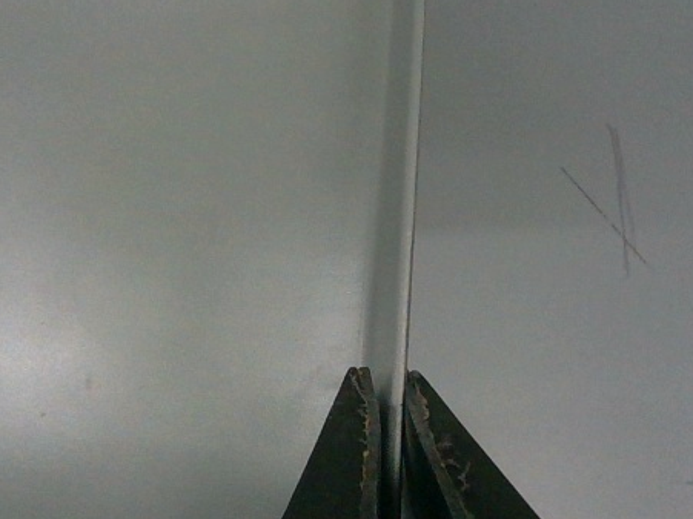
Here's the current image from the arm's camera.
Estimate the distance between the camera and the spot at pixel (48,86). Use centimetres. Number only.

14.8

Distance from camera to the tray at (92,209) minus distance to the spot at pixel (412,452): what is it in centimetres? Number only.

4.4

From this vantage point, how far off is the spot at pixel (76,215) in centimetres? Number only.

13.2

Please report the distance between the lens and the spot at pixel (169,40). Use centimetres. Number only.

14.8

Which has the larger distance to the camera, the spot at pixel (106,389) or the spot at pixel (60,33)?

spot at pixel (60,33)

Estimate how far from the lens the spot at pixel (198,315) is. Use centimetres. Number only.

12.0

